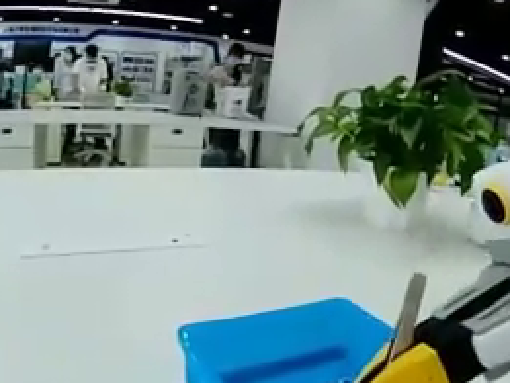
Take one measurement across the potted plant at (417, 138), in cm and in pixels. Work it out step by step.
True size ~ 31.7 cm
Opposite edges: (339, 159), (489, 120)
Size in pixels = sqrt((489 - 339)**2 + (159 - 120)**2) = 155 px
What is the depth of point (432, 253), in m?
0.715
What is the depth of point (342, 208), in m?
0.936
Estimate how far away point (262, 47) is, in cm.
507.2
